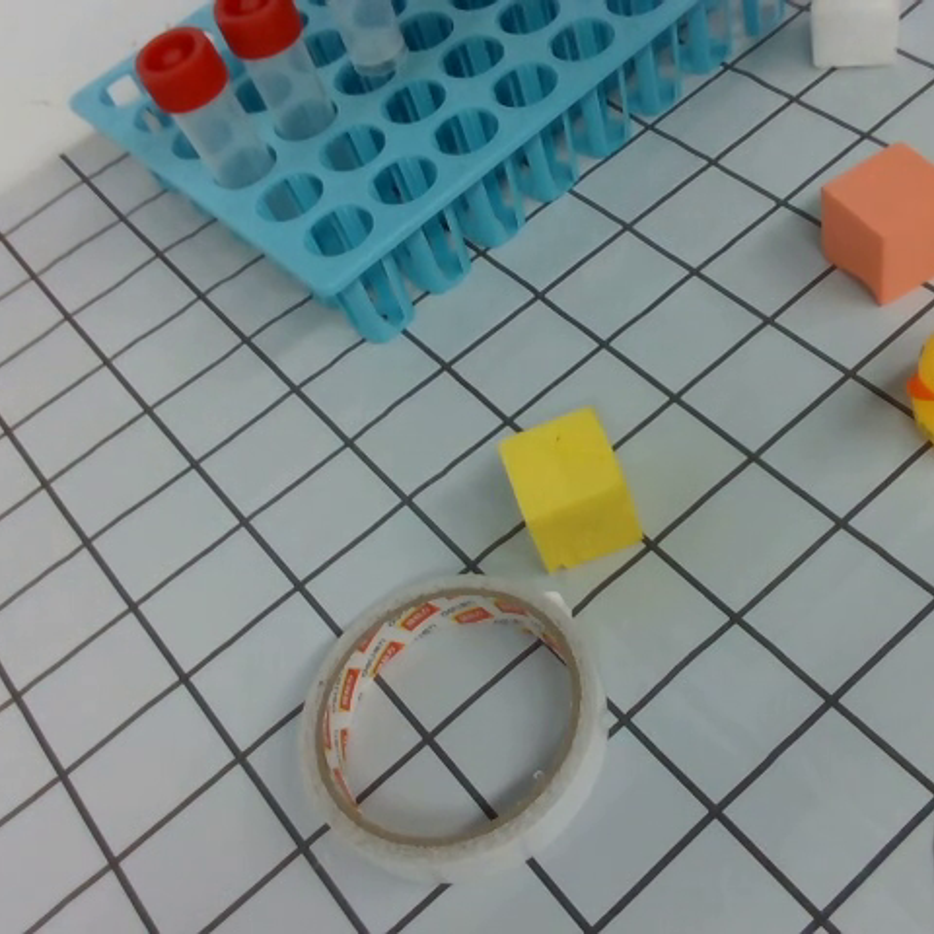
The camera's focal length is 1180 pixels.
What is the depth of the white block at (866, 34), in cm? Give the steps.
True size: about 3.6 cm
Edge pixels: (812, 34), (898, 34)
Size in the image = 898 - 812 = 86 px
Distance = focal length * true size / size in the image = 1180 * 3.6 / 86 = 49.4 cm
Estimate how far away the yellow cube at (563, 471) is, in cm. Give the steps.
True size: about 4.6 cm
Edge pixels: (545, 425), (597, 555)
Size in the image = sqrt((597 - 545)^2 + (555 - 425)^2) = 140 px
Distance = focal length * true size / size in the image = 1180 * 4.6 / 140 = 38.8 cm
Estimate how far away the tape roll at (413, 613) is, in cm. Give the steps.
True size: about 9.0 cm
Edge pixels: (305, 774), (599, 685)
Size in the image = sqrt((599 - 305)^2 + (774 - 685)^2) = 307 px
Distance = focal length * true size / size in the image = 1180 * 9.0 / 307 = 34.6 cm
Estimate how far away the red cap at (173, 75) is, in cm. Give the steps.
True size: about 2.9 cm
Edge pixels: (148, 92), (214, 48)
Size in the image = sqrt((214 - 148)^2 + (92 - 48)^2) = 79 px
Distance = focal length * true size / size in the image = 1180 * 2.9 / 79 = 43.3 cm
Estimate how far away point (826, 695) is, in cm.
35.1
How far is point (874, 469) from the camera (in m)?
0.396
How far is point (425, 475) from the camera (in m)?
0.430
